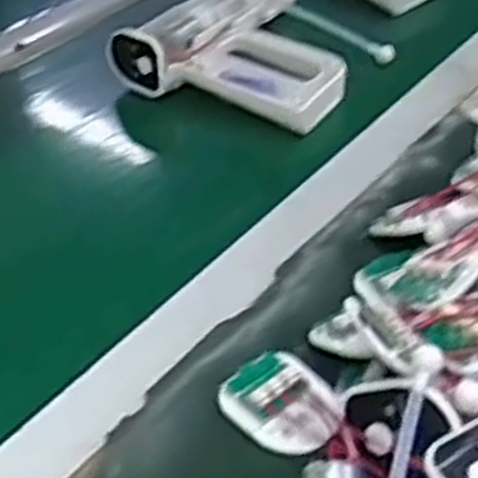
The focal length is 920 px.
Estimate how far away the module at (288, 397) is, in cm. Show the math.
Edge pixels: (238, 367), (326, 443)
True span ≈ 5.9 cm
Span in pixels = sqrt((326 - 238)^2 + (443 - 367)^2) = 116 px
Depth = focal length * true span / span in pixels = 920 * 5.9 / 116 = 46.8 cm
